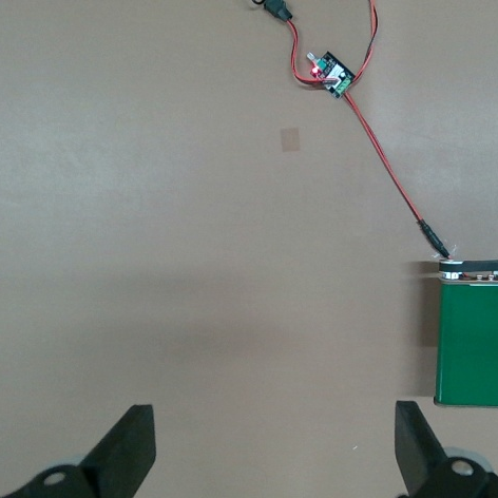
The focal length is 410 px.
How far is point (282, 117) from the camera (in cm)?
53.3
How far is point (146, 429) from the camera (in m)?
0.14
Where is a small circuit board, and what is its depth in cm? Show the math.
Pixel: (328, 68)
Endpoints: (309, 54), (347, 88)
Apparent span = √((347 - 309)² + (88 - 54)²) = 51 px
Actual span ≈ 6.6 cm
Distance = focal length × actual span / apparent span = 410 × 6.6 / 51 = 53.1 cm
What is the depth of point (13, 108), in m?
0.55
